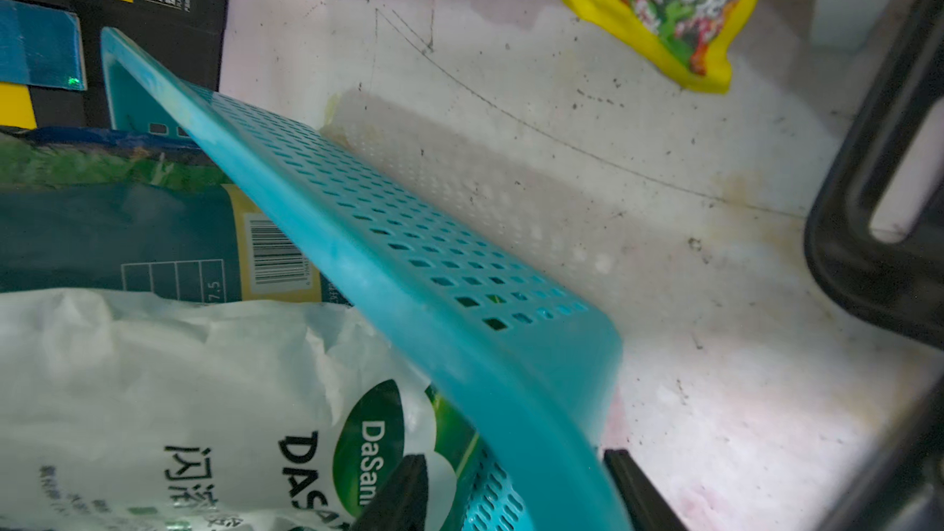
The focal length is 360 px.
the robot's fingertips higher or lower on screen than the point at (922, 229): Lower
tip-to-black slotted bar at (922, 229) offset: Right: 4.2 inches, then up: 2.1 inches, then forward: 1.0 inches
